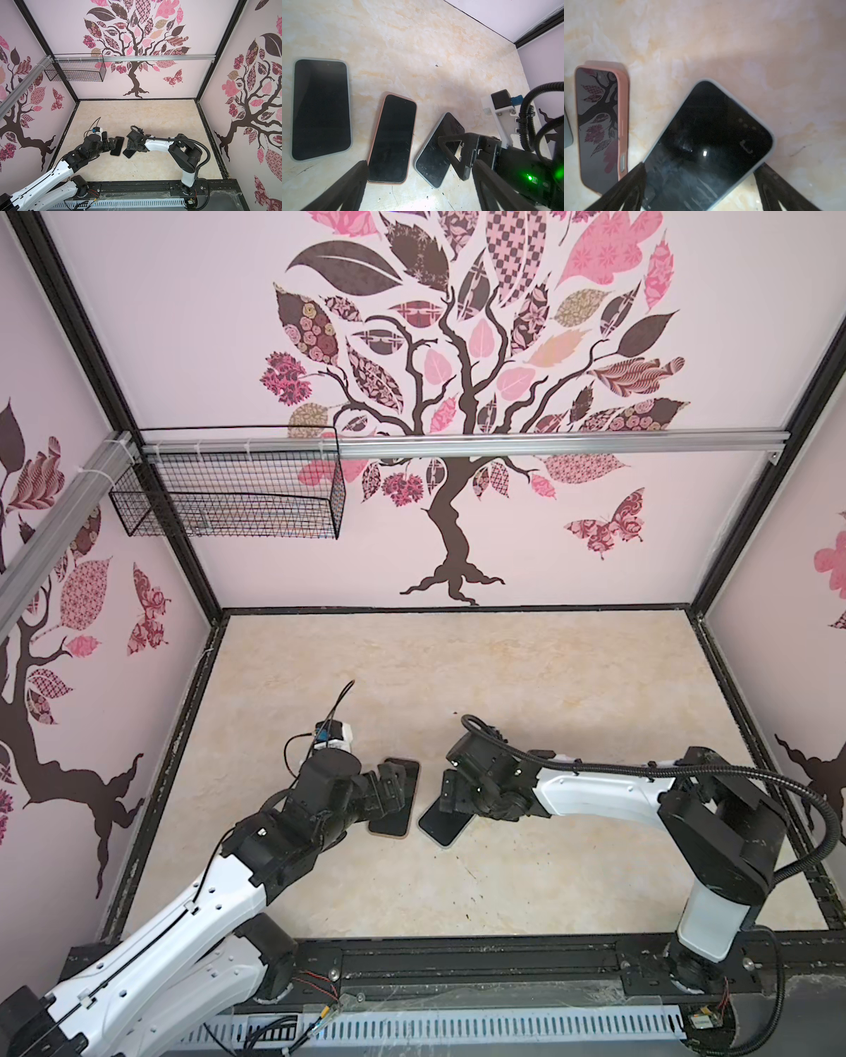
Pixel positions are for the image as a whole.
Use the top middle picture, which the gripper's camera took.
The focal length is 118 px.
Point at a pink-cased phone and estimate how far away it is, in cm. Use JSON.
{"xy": [393, 138], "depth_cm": 22.2}
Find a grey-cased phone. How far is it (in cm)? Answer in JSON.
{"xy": [320, 109], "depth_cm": 18.5}
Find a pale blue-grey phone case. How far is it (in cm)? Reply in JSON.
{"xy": [437, 151], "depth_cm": 25.8}
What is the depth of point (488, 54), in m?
0.50
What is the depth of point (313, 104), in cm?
18.3
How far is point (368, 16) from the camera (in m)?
0.28
